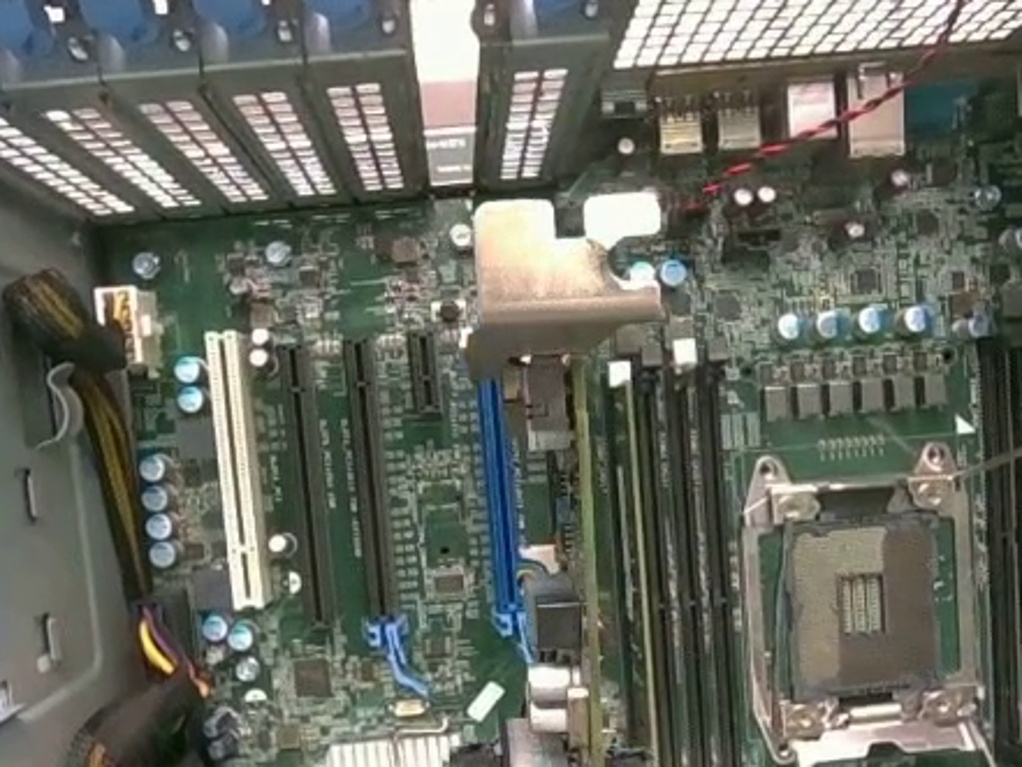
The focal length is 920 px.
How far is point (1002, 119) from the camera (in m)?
0.282
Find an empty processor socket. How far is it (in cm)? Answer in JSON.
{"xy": [860, 610], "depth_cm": 30.1}
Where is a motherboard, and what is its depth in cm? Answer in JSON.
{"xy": [427, 543], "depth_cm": 29.6}
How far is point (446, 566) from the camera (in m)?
0.297
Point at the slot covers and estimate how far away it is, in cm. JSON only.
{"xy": [195, 140], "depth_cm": 21.8}
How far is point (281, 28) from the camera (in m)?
0.177
